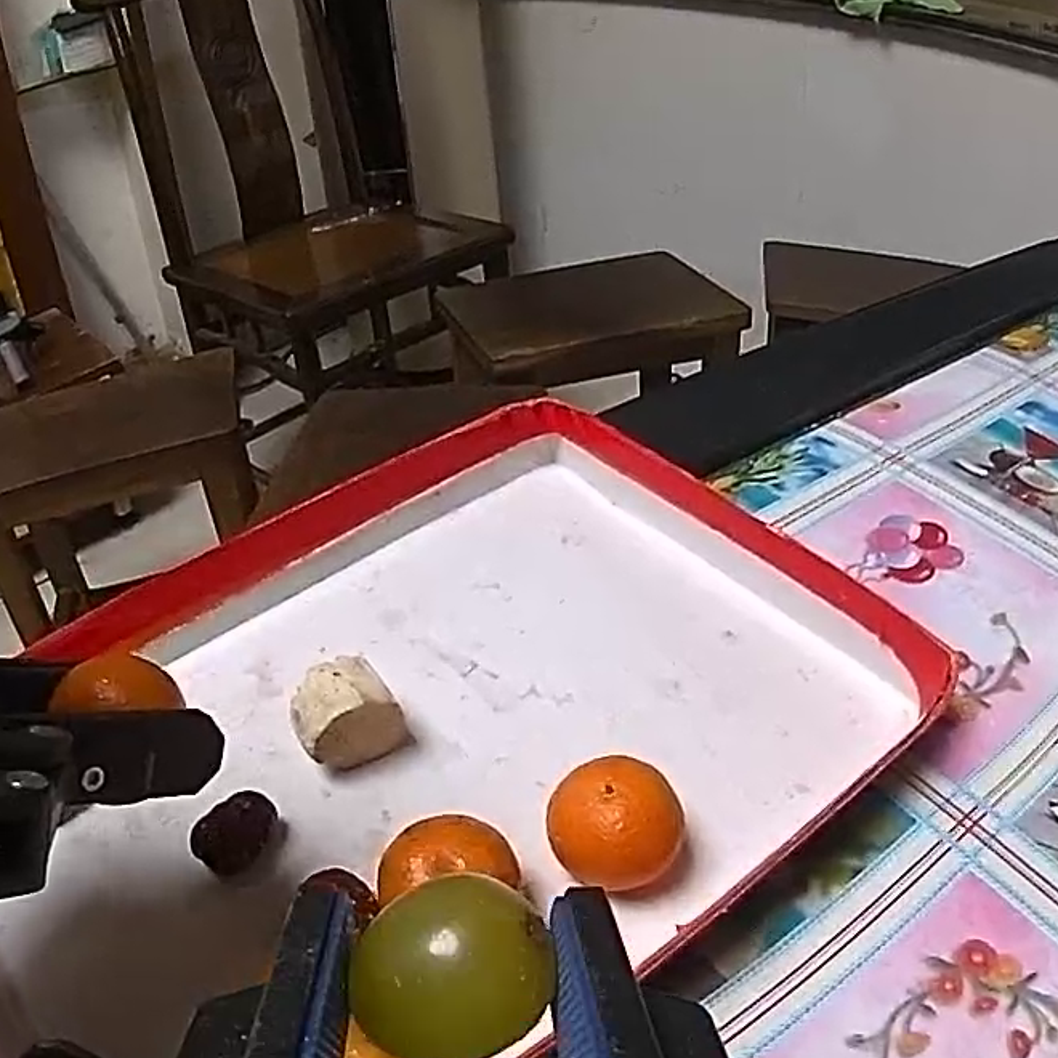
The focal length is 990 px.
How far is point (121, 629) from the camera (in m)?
0.332
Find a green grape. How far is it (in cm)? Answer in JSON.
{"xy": [457, 965], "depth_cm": 11.2}
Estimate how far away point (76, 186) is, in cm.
176.0
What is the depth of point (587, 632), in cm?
33.7
